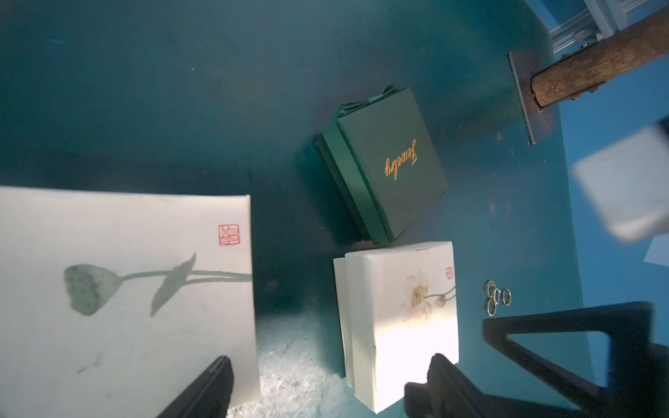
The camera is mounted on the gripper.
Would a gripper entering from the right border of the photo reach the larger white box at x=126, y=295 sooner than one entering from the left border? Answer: no
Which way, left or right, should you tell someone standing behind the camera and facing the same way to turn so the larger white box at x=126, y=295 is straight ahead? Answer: left
